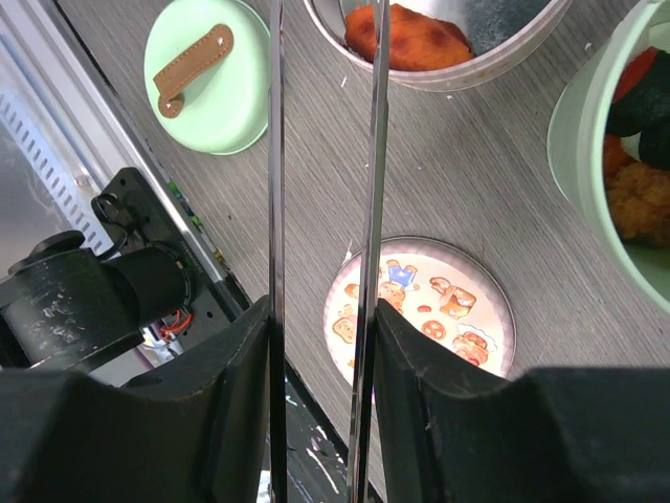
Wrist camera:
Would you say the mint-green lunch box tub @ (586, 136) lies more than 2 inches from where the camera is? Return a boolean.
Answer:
true
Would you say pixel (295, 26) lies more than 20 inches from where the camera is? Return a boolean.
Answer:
false
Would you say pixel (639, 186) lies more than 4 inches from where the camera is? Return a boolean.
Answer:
true
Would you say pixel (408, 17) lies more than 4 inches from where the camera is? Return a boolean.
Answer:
true
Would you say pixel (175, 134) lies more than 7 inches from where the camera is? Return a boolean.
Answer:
true
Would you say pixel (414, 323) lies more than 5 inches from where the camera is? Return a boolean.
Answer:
true
